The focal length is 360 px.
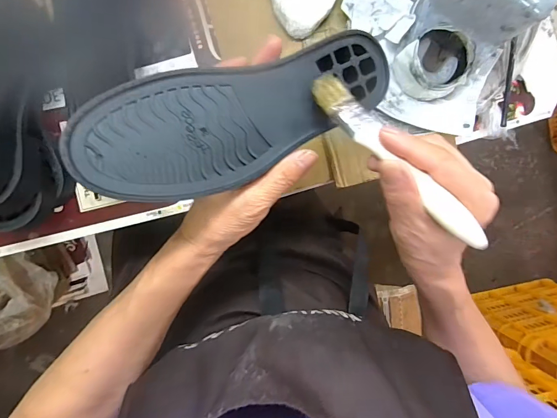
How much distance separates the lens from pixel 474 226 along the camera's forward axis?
8.34 inches

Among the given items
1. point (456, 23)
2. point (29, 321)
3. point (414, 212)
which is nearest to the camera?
point (414, 212)

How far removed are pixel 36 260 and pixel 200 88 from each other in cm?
94.0

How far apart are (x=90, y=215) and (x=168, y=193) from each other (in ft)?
0.814

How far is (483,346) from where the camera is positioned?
318 millimetres

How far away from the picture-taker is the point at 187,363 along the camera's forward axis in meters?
0.280

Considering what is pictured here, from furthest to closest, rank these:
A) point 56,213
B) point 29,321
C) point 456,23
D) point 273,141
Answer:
point 29,321
point 56,213
point 456,23
point 273,141

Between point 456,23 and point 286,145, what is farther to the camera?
point 456,23

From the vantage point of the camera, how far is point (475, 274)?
1244 mm

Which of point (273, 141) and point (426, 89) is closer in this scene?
point (273, 141)

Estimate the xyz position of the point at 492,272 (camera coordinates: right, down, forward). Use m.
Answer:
(0.749, 0.219, 1.229)

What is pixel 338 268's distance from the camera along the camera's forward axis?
0.456m

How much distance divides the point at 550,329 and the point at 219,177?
3.533 feet

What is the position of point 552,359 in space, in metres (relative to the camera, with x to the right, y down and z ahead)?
(0.629, 0.342, 0.812)

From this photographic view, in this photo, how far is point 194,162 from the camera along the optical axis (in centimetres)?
24.3

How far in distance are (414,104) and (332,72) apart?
19.3 centimetres

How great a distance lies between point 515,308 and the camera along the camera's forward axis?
3.550 ft

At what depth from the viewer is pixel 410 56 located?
1.235ft

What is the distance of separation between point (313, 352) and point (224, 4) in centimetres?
38.6

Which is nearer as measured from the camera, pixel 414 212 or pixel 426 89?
pixel 414 212

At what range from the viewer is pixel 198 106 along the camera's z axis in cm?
24.3

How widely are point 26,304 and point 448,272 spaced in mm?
1019

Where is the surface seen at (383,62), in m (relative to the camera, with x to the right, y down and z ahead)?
(0.086, -0.119, 0.278)
